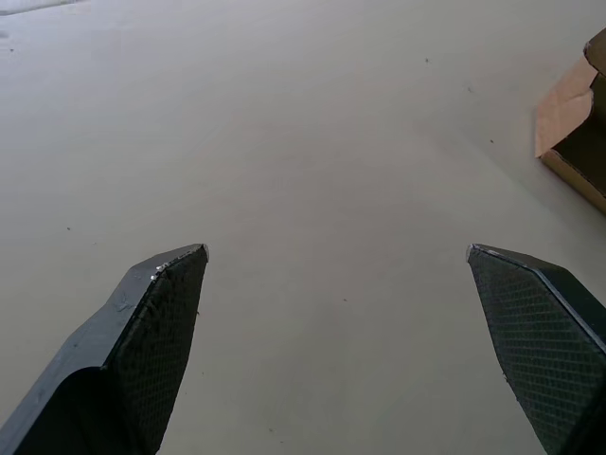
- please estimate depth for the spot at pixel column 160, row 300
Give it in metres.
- I'd estimate 0.070 m.
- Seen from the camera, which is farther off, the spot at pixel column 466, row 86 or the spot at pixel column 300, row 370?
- The farther one is the spot at pixel column 466, row 86.
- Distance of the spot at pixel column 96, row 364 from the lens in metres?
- It's 0.055 m away.
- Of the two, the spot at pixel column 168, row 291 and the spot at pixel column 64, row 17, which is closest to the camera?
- The spot at pixel column 168, row 291.
